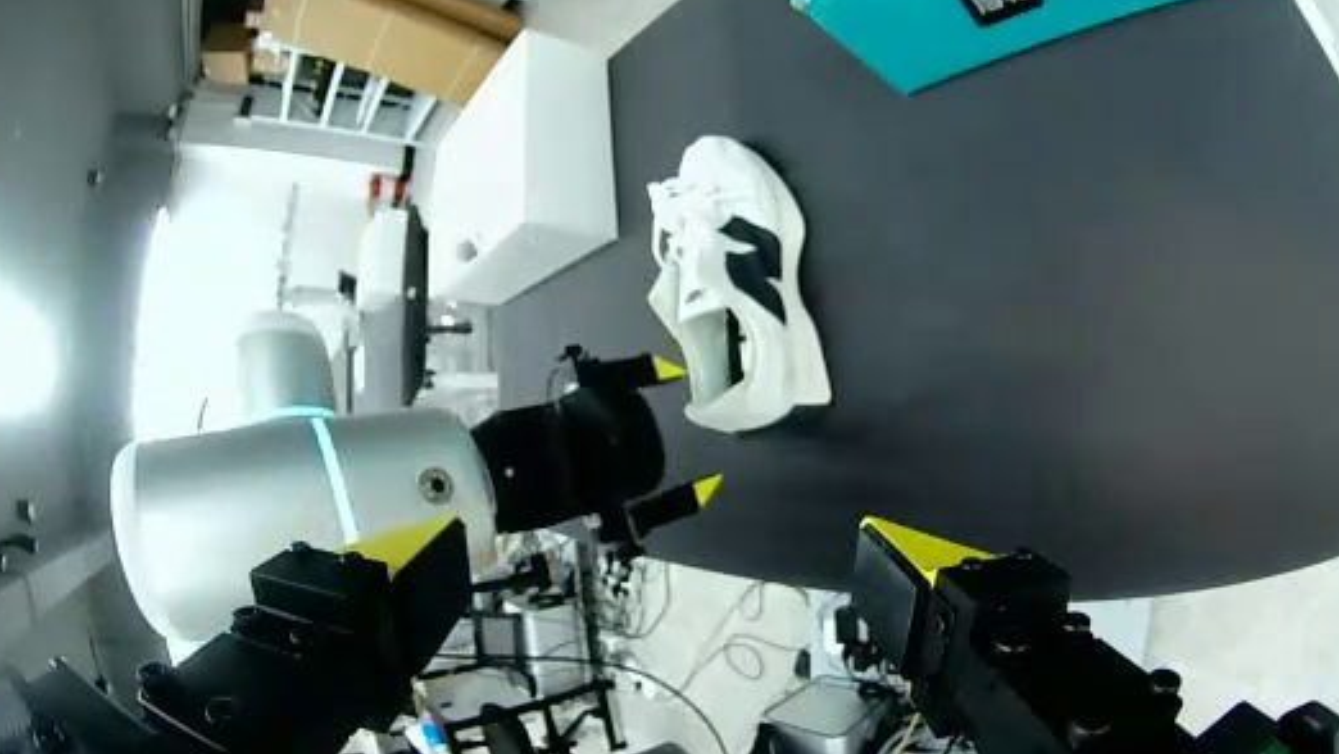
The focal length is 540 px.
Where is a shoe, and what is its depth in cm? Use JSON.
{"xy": [727, 224], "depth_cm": 46.1}
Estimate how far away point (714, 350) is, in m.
0.478
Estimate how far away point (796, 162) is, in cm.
48.7
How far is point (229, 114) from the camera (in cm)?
367.3
